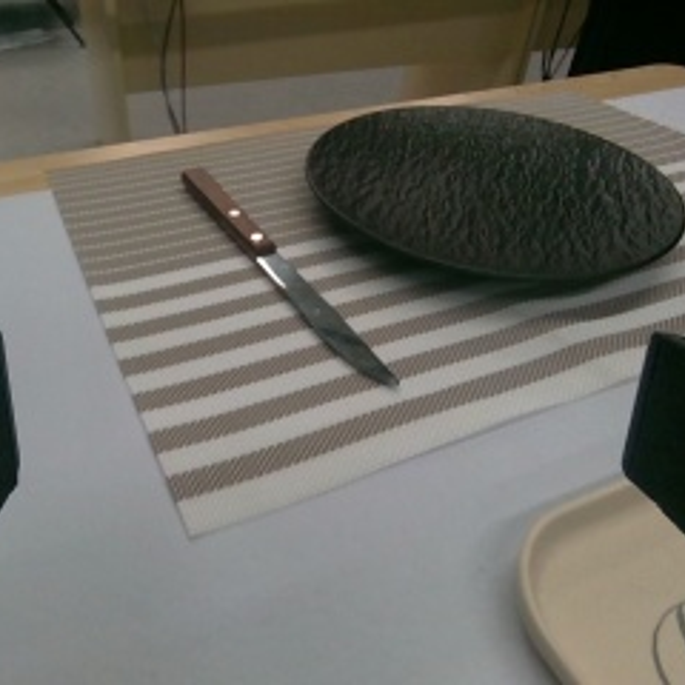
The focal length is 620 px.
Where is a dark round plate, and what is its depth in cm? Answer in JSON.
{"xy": [492, 192], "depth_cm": 37.2}
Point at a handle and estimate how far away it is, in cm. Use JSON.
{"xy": [252, 238], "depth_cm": 32.8}
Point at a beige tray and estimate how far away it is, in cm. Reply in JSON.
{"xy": [637, 615], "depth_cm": 18.4}
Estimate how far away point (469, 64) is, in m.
1.81
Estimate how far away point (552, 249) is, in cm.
32.0
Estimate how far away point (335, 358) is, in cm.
27.2
